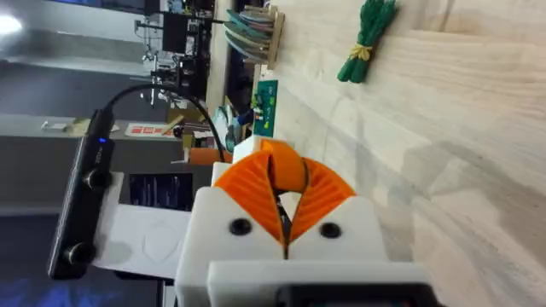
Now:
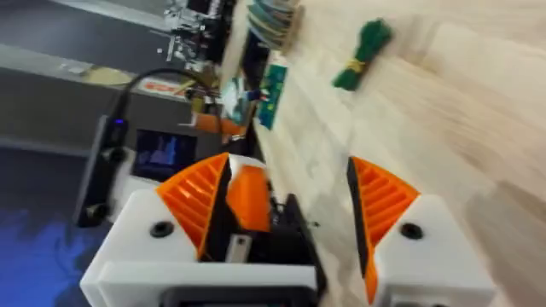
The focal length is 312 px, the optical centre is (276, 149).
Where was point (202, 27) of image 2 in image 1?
[180, 64]
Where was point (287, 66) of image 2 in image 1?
[276, 79]
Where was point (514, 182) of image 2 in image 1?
out of view
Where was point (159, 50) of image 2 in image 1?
[141, 95]
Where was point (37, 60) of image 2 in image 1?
[18, 123]
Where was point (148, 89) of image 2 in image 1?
[134, 134]
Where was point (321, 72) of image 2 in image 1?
[317, 73]
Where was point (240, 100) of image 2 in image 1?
[230, 127]
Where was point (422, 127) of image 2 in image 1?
[470, 99]
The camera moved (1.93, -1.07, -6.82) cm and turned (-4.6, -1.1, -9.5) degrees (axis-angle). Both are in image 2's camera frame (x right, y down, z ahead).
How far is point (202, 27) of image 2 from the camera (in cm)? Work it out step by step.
In image 1: (180, 64)
Lens distortion: small
With the camera's turn undone = (180, 64) rotated by (4.6, 1.1, 9.5) degrees = (202, 22)
Shift in y = 22 - 27 = -5 px, too small to triangulate
Depth by eye ≈ 375.7 cm
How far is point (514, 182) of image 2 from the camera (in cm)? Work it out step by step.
In image 1: out of view, so can't triangulate
Depth by eye ≈ 21.9 cm
